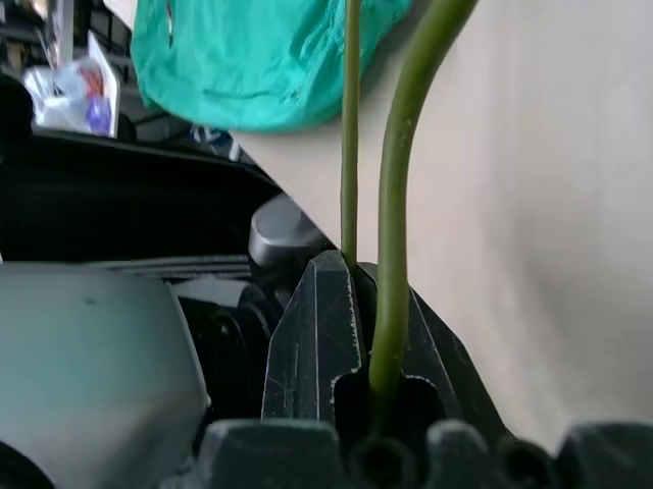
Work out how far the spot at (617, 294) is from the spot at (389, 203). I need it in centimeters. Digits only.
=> 11.0
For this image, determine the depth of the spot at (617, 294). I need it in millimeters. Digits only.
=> 127
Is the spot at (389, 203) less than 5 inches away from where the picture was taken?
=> Yep
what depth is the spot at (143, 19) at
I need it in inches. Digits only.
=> 13.6
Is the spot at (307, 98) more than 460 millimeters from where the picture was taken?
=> Nope
